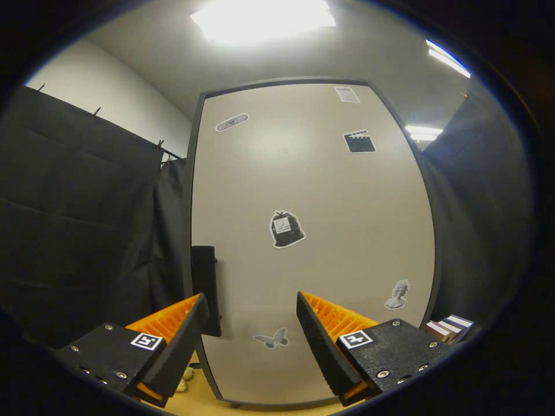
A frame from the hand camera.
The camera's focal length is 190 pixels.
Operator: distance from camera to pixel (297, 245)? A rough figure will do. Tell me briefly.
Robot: The z-distance from the camera to pixel (297, 245) is 9 in.
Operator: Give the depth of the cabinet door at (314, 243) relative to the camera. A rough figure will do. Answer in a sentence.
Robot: The camera's distance to the cabinet door at (314, 243) comes out to 9 in.
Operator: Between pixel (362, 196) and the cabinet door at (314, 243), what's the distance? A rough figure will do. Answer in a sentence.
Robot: From pixel (362, 196) to the cabinet door at (314, 243) it is 4 in.
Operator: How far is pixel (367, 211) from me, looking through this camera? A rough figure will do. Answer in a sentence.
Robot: In this image, the depth of pixel (367, 211) is roughly 9 in.
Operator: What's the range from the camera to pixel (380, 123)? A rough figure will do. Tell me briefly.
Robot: Measured from the camera, pixel (380, 123) is 10 in away.
